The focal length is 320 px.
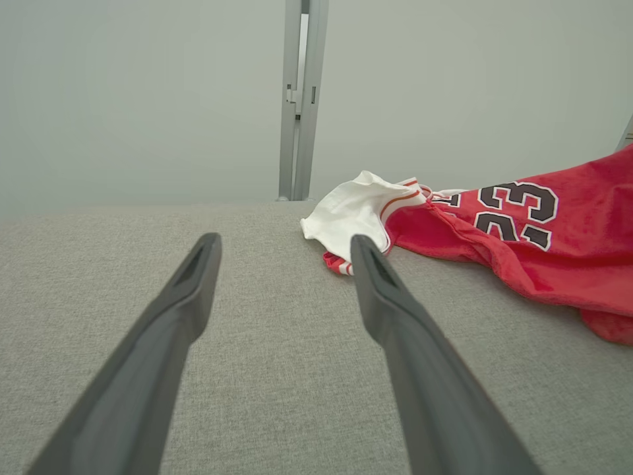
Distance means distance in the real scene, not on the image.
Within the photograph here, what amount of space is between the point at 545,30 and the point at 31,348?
1.073 metres

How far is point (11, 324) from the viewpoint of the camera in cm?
22.3

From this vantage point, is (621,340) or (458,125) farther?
(458,125)

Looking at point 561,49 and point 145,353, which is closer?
point 145,353

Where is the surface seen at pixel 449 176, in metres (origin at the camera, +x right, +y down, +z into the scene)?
(0.348, -0.163, 0.896)

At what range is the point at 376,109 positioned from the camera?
29.46 inches

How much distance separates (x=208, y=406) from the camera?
0.651 ft

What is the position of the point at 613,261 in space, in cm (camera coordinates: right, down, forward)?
(28.4, 2.3, 33.6)

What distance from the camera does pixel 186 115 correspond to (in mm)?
645

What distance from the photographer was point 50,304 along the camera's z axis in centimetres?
24.5

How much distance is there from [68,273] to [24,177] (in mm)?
538

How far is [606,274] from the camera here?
32.9 centimetres

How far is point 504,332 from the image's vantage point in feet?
0.945

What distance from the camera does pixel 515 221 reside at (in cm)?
37.0

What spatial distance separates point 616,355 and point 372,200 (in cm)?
23.9

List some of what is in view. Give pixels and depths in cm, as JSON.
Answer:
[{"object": "garment", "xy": [579, 263], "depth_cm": 34.4}]

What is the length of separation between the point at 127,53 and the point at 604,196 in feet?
2.479

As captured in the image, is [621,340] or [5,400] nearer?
[5,400]
